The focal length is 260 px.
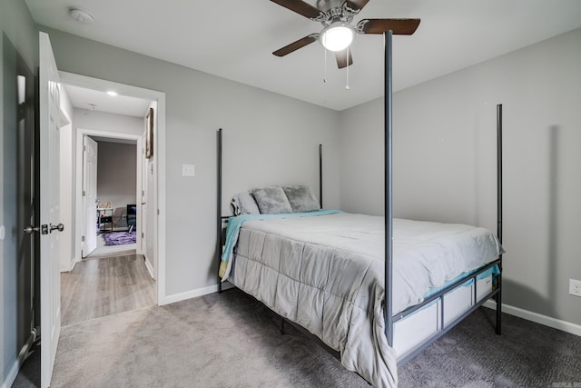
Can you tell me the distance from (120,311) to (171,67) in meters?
2.44

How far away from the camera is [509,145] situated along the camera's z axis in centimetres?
247

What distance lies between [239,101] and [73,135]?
2778 mm

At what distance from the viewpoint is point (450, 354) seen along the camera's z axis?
1821 mm

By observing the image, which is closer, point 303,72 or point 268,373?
point 268,373

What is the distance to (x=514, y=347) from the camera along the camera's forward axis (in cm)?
192

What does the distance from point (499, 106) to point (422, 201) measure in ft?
4.21

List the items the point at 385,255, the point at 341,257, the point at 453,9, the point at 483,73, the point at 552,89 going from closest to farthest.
1. the point at 385,255
2. the point at 341,257
3. the point at 453,9
4. the point at 552,89
5. the point at 483,73

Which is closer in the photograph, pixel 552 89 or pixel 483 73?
pixel 552 89

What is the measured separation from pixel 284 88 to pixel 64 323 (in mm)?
3273

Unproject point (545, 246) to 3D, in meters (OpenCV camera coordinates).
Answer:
(2.21, 0.46, 2.29)

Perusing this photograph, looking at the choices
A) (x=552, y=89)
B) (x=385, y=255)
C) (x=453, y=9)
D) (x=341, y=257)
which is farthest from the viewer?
(x=552, y=89)

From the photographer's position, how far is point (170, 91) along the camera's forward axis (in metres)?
2.70

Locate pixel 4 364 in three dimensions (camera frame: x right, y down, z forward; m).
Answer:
(-1.55, 0.93, 1.43)

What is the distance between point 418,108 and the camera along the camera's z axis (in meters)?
3.18

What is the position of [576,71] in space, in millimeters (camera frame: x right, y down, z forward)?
(2313, -990, 2135)

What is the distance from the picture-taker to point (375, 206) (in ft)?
12.3

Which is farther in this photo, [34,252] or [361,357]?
[34,252]

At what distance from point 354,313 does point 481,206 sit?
7.12 ft

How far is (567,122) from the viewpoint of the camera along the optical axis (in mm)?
2172

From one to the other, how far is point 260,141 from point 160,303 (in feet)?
6.89

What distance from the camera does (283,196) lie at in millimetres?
3221

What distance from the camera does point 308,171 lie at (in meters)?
3.87
